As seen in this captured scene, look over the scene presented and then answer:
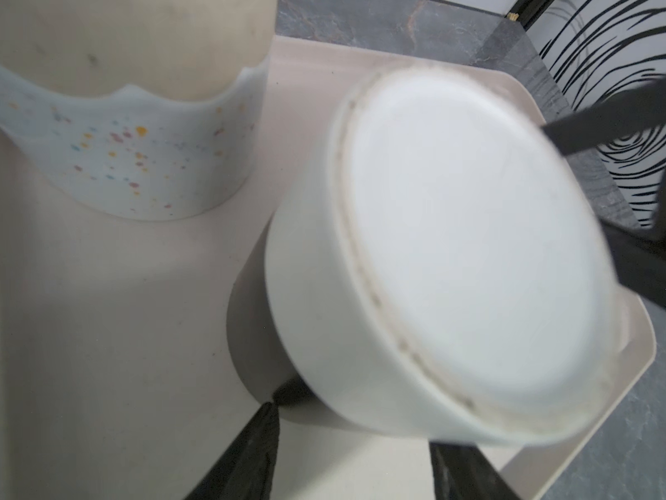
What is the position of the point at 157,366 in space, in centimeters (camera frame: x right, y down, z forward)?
(-6.5, 4.1, 11.0)

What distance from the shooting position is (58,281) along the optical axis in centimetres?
10.9

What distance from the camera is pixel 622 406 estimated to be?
0.637ft

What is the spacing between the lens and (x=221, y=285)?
127 mm

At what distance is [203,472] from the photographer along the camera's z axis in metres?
0.103

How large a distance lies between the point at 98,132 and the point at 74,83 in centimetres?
1.4

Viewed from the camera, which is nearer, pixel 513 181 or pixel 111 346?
pixel 513 181

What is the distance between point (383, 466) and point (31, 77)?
0.540ft

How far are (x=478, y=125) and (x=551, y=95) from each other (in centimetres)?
39.4

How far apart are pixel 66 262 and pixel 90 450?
62 mm

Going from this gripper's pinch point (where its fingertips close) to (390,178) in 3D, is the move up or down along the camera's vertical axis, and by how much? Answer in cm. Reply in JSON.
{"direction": "up", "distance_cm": 6.4}

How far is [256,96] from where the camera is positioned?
0.332 feet

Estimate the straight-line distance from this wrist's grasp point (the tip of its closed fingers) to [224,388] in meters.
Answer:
0.054

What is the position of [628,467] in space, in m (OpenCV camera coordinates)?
(0.205, 0.141, 0.176)

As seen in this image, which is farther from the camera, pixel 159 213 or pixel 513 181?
pixel 159 213

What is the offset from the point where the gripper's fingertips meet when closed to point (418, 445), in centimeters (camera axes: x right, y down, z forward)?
(3.5, 3.6, 3.9)

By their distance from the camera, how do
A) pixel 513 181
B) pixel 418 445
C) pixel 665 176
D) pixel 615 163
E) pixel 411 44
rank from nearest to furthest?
pixel 513 181
pixel 665 176
pixel 418 445
pixel 411 44
pixel 615 163

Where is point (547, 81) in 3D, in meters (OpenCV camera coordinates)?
(0.274, -0.200, 0.338)

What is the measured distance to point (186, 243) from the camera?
5.03 inches

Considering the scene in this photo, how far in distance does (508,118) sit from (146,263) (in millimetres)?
134

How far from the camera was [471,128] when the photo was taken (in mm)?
58

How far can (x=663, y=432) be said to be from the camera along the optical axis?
200mm

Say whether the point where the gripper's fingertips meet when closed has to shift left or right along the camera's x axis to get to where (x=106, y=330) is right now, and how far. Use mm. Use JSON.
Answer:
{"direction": "left", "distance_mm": 89}

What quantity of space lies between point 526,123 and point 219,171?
0.105 m

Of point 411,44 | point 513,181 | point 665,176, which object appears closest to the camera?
point 513,181

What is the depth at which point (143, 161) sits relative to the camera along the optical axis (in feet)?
0.304
